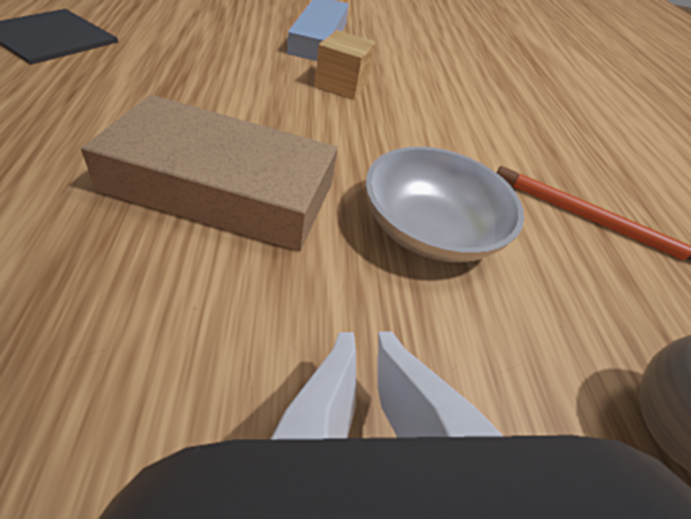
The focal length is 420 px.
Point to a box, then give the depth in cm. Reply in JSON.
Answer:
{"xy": [213, 169], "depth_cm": 20.4}

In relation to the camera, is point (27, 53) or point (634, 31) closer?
point (27, 53)

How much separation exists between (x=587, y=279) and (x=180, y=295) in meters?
0.211

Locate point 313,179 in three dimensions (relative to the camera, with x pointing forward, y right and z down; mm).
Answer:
(211, -16, -40)

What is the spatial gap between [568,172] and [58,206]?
32.0 cm

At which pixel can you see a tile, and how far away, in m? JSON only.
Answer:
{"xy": [51, 35], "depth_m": 0.315}

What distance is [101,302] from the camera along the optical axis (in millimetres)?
178

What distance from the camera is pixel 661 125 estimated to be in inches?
15.12

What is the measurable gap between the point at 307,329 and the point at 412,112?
21.5 cm

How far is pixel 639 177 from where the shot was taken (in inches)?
12.39

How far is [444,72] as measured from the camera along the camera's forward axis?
389 millimetres

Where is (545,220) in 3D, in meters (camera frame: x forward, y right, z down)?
(0.262, 0.124, -0.024)

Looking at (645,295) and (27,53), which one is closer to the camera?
(645,295)

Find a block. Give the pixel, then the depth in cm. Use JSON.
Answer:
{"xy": [343, 64], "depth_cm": 31.1}

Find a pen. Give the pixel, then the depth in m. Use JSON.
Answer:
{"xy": [597, 214], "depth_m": 0.262}

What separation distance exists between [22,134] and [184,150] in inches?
4.34

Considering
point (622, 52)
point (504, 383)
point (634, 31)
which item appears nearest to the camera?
point (504, 383)

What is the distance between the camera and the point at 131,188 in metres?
0.211

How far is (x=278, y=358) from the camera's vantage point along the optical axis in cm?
17.3

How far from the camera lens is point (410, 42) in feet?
1.395

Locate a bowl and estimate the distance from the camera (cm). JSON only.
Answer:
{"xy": [443, 204], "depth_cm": 25.1}

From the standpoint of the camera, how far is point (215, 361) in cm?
16.8
